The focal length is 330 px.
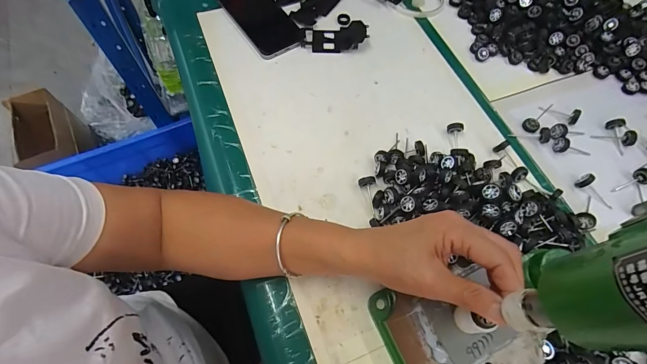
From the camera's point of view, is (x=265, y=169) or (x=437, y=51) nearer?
(x=265, y=169)

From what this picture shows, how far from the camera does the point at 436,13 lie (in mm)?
535

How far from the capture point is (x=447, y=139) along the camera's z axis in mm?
429

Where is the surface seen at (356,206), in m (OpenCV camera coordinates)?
(0.037, 0.027, 0.377)

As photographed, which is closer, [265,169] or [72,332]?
[72,332]

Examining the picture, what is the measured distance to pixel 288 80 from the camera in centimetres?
46.2

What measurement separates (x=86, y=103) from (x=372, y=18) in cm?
98.0

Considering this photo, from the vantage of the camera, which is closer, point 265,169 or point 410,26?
point 265,169

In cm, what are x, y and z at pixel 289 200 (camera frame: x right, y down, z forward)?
(-4.0, 2.1, 38.8)

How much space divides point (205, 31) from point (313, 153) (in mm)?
276

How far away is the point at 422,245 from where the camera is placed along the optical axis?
9.75 inches

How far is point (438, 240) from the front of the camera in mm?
246

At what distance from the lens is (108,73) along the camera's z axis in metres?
1.105

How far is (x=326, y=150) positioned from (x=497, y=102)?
0.250 m

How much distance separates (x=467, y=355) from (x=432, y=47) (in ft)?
1.360

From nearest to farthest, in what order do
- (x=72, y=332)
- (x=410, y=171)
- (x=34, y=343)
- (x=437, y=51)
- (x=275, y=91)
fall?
(x=34, y=343) < (x=72, y=332) < (x=410, y=171) < (x=275, y=91) < (x=437, y=51)

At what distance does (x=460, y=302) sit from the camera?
0.238 m

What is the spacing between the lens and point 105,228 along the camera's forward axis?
264 millimetres

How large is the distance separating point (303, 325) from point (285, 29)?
0.467 metres

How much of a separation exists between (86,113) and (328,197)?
1023mm

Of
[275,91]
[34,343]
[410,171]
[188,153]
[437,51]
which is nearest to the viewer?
[34,343]

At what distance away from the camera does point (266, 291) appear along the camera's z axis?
0.340 m

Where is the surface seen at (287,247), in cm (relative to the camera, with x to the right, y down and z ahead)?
(-3.2, 5.8, 29.4)
